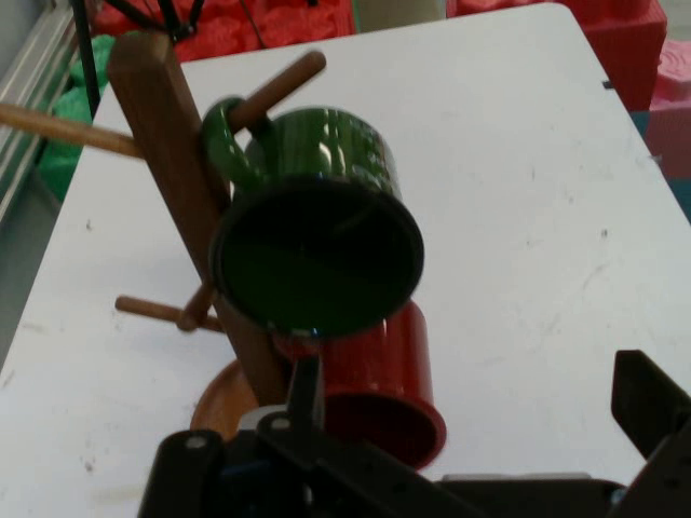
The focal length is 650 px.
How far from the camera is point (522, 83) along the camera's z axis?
0.722m

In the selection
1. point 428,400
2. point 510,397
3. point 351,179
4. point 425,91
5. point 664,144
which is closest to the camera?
point 351,179

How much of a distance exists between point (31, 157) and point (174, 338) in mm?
507

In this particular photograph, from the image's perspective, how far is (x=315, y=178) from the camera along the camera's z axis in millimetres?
251

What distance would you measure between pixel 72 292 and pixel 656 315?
0.501 metres

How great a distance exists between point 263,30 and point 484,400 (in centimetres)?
75.9

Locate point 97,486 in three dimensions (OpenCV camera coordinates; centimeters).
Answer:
(-17.9, 16.5, 47.6)

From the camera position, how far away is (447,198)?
62.0 cm

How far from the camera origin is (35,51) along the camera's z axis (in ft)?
3.295

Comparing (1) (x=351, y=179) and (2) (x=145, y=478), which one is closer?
(1) (x=351, y=179)

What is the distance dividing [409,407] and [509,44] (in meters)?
0.522

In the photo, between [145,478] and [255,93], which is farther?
[145,478]

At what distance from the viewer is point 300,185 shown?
25.4cm

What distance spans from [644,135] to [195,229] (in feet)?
3.168

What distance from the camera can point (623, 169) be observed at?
1.999ft

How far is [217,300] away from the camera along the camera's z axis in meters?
0.336

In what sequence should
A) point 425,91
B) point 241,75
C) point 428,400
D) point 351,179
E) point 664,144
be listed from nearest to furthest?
point 351,179
point 428,400
point 425,91
point 241,75
point 664,144

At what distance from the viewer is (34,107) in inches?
36.01

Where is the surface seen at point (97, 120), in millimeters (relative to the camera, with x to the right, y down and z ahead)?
(-305, -170, 810)

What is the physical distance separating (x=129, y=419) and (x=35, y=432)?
75 millimetres

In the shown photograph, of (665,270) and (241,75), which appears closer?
(665,270)

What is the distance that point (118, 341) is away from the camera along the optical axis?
56.3 centimetres

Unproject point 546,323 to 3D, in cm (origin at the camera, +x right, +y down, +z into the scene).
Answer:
(15.6, 5.0, 51.0)
